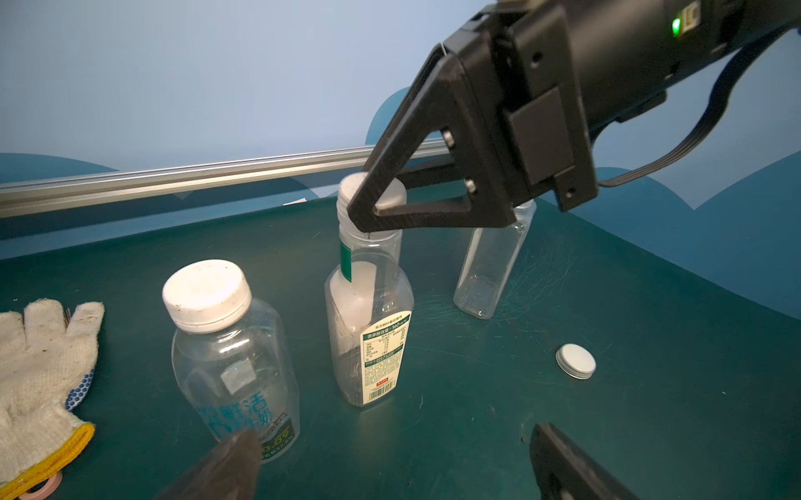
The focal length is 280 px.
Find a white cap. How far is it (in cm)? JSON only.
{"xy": [207, 294], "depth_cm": 13.3}
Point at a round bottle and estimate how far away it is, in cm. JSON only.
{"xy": [234, 371], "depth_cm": 14.9}
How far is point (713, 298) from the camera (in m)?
0.44
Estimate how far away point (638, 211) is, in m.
0.55
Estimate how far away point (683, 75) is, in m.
0.10
